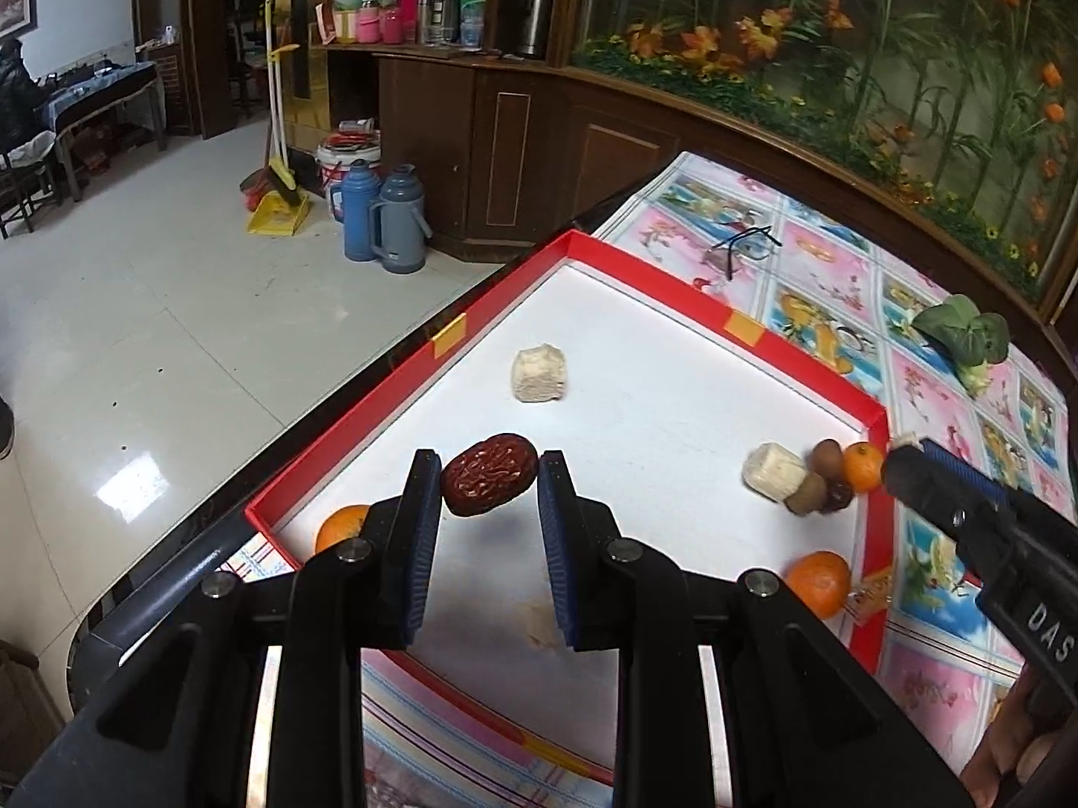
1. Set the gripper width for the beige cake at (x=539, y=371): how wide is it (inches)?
Around 1.0 in
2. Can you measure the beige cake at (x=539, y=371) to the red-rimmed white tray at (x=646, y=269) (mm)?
Around 123 mm
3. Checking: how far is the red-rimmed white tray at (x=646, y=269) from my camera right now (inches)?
Around 11.1 in
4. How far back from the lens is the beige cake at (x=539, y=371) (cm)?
Around 21.0 cm
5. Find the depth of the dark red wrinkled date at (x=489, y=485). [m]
Around 0.113 m
